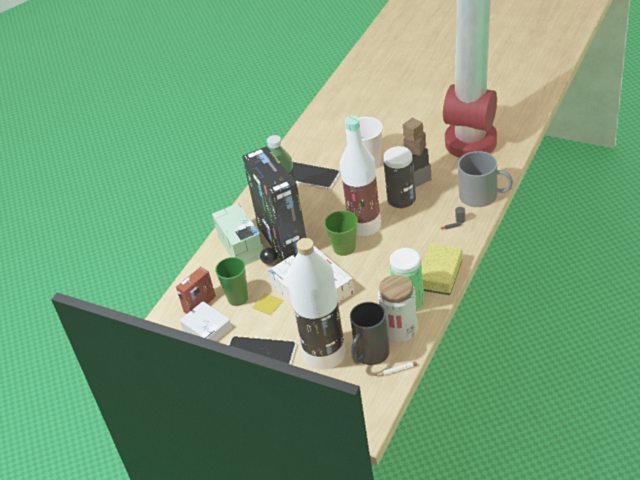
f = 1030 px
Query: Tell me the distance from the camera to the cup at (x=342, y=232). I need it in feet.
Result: 7.3 ft
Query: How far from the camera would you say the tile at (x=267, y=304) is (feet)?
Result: 7.3 ft
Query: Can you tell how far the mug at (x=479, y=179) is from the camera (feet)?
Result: 7.5 ft
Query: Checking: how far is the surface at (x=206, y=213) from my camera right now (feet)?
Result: 11.7 ft
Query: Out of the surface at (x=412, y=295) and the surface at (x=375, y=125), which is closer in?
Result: the surface at (x=412, y=295)
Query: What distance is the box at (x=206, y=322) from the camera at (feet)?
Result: 7.1 ft
